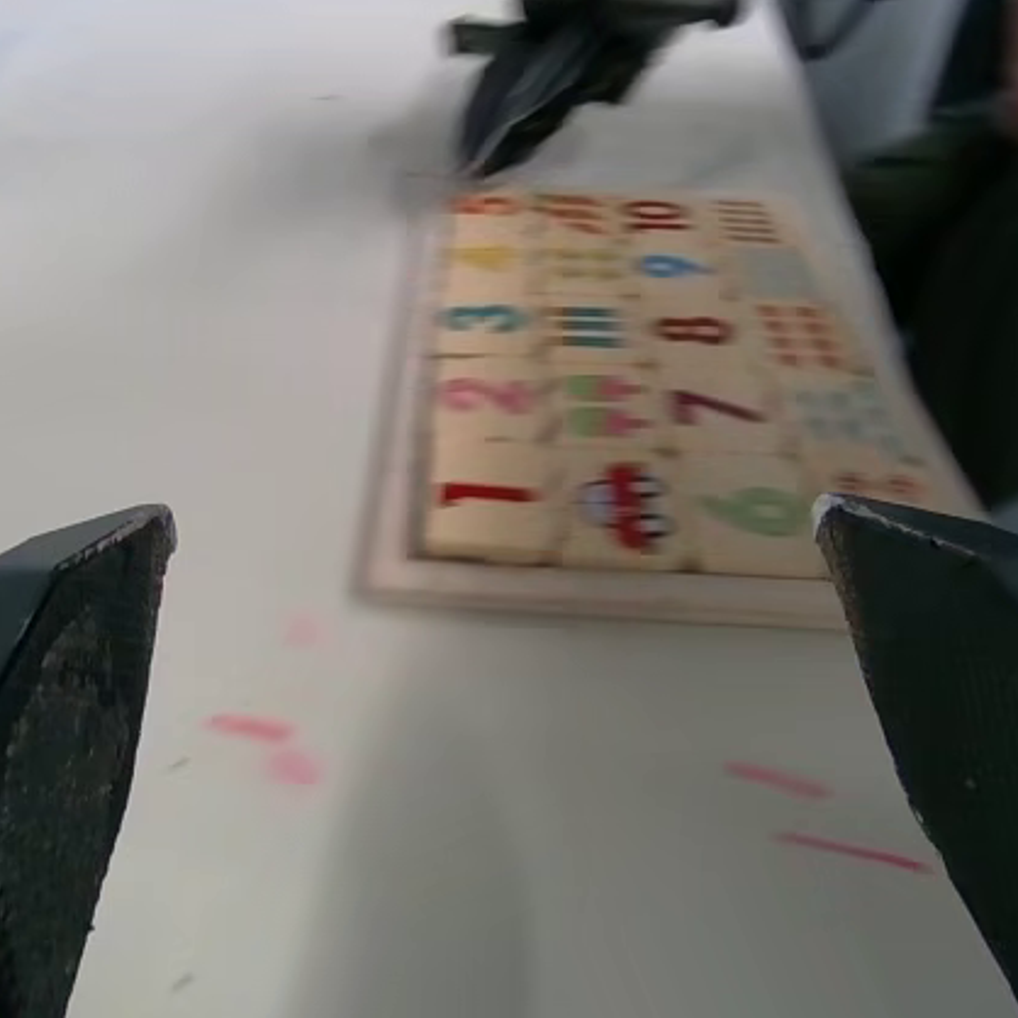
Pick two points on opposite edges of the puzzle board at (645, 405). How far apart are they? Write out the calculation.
Physical size: about 12.9 cm
Opposite edges: (399, 390), (926, 424)
Size in the image = sqrt((926 - 399)^2 + (424 - 390)^2) = 528 px
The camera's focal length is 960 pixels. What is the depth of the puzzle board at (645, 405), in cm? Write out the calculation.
Depth = focal length * physical size / size in the image = 960 * 12.9 / 528 = 23.5 cm
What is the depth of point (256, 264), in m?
0.302
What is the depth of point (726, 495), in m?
0.206
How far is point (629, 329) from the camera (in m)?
0.262
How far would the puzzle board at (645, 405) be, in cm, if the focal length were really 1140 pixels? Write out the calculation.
Depth = focal length * physical size / size in the image = 1140 * 12.9 / 528 = 27.9 cm
